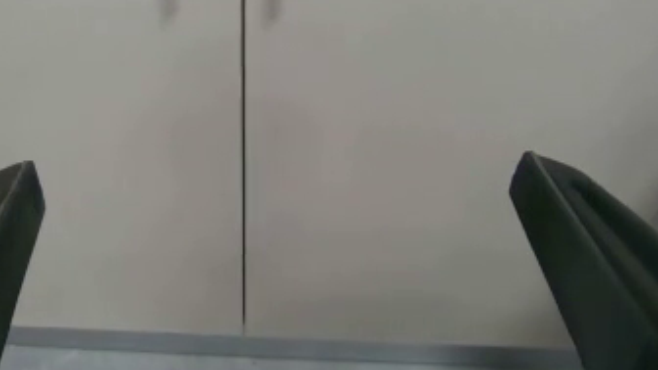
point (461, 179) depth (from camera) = 60.1 centimetres
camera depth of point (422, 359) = 83.4 centimetres
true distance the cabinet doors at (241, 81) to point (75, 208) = 21.4 centimetres
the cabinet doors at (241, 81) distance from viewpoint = 51.6 centimetres
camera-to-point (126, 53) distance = 48.9 centimetres
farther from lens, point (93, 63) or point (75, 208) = point (75, 208)
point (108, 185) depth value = 56.6 centimetres
